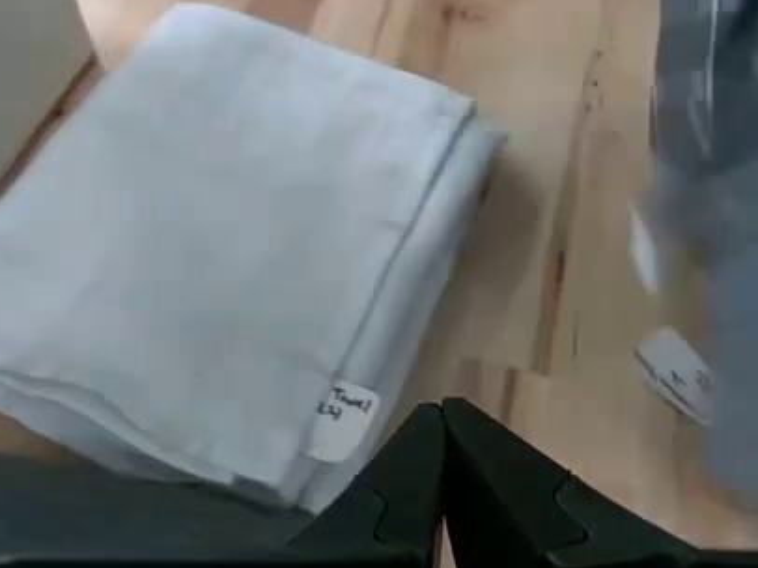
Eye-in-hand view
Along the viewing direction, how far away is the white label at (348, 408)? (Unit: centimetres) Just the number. 24.2
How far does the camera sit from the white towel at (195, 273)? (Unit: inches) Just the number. 10.6
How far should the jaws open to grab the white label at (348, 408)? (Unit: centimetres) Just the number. 2.0
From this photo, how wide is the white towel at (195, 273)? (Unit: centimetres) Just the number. 20.3
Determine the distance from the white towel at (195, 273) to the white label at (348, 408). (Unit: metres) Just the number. 0.094
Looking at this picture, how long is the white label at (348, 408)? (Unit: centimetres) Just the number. 3.2
